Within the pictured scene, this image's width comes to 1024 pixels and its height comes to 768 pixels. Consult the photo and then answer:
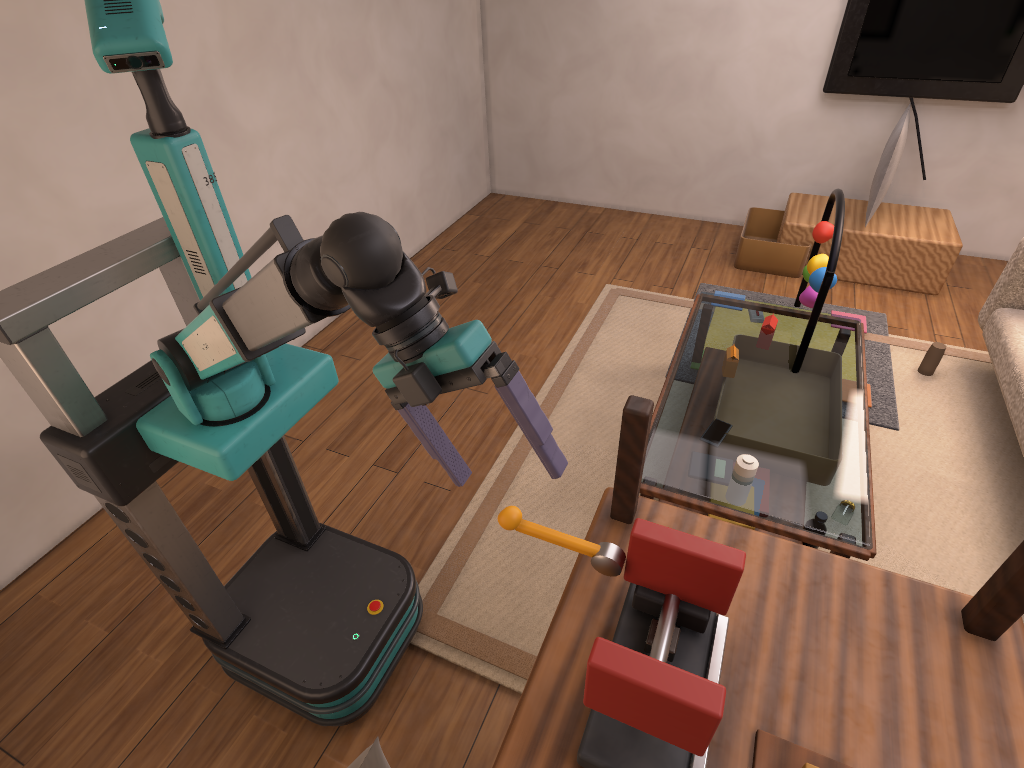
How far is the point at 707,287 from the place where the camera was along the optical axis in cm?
355.9

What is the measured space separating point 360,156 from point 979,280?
153.39 inches

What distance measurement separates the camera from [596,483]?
236.0 centimetres

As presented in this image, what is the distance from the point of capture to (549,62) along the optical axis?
417.7 cm

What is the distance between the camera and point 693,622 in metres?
0.976

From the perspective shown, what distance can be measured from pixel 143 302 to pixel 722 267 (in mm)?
3309

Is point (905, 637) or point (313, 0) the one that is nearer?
point (905, 637)

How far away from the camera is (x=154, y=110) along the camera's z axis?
0.995 metres

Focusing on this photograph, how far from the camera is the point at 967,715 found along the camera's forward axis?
91.7 cm

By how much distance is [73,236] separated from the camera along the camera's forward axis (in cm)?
203.2

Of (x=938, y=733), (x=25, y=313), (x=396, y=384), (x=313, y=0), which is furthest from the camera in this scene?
(x=313, y=0)

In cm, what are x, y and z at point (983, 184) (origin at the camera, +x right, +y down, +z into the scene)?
(296.0, -125.3, 355.9)

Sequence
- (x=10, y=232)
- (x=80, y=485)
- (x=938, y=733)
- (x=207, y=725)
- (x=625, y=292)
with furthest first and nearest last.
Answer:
(x=625, y=292) > (x=10, y=232) > (x=207, y=725) > (x=80, y=485) > (x=938, y=733)

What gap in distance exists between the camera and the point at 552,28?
4.035 meters

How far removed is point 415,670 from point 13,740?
1.193m

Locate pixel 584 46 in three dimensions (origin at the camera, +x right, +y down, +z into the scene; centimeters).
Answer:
(51.4, -239.3, 402.0)

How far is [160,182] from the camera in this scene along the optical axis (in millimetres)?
1077

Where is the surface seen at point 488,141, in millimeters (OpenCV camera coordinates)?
(-196, -2026, 4737)

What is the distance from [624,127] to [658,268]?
1.215 meters

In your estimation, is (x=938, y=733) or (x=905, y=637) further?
(x=905, y=637)

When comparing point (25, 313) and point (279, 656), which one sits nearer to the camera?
point (25, 313)

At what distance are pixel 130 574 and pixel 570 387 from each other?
199.4 centimetres

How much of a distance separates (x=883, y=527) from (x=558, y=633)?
5.645 feet
